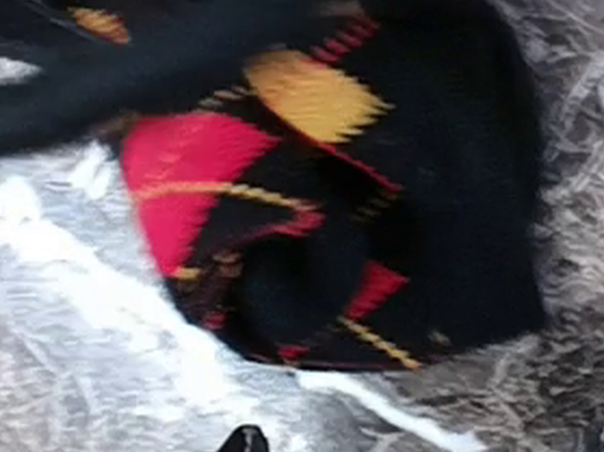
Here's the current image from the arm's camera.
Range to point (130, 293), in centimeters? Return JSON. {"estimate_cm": 18.1}
